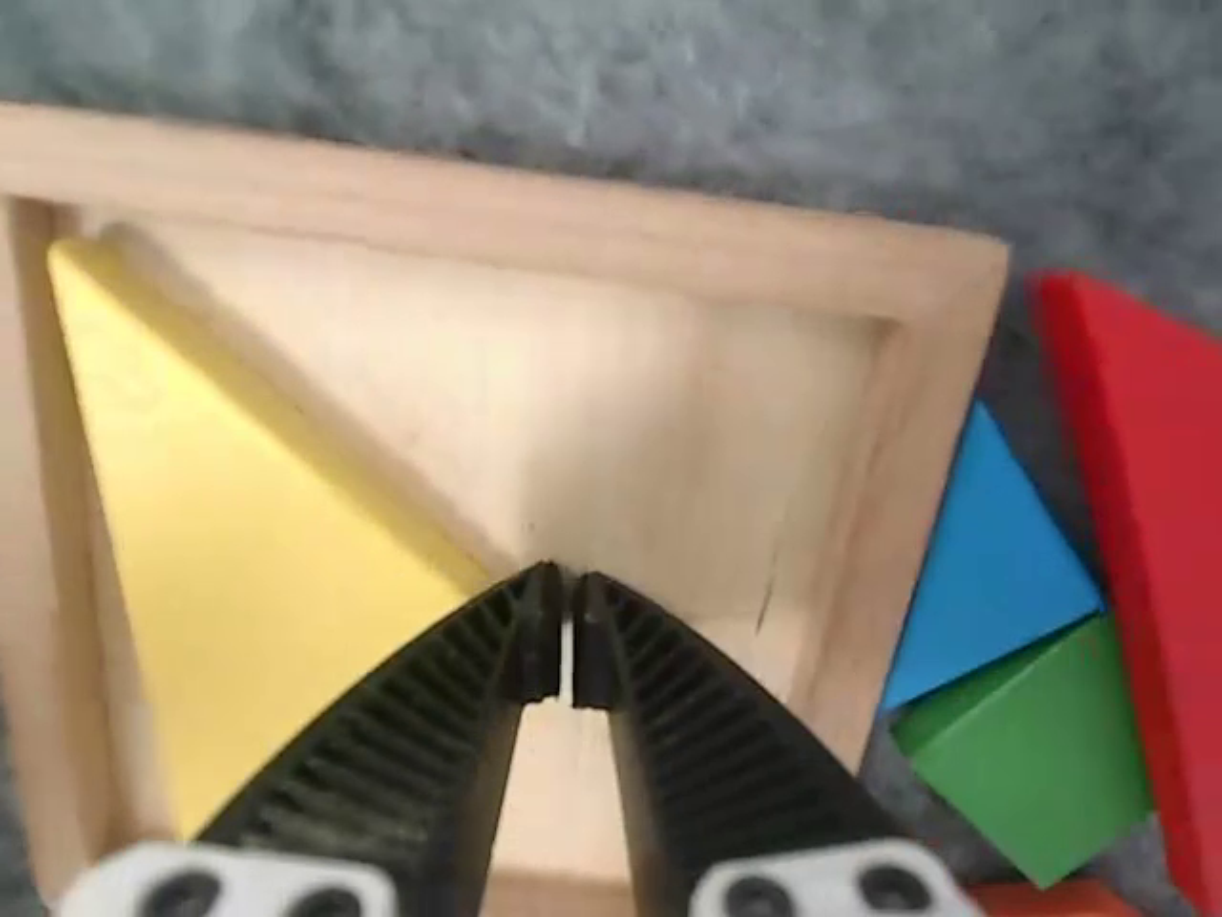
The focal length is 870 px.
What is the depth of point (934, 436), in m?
0.108
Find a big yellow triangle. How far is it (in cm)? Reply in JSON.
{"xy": [231, 518], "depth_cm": 12.0}
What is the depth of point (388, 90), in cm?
10.4
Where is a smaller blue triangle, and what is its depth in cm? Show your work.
Location: (984, 562)
Endpoints: (929, 551), (1102, 604)
Size in the image = √((1102 − 929)² + (604 − 551)²) = 181 px
Actual size ≈ 2.5 cm
Depth = focal length × actual size / size in the image = 870 × 2.5 / 181 = 12.0 cm
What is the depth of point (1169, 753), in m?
0.117
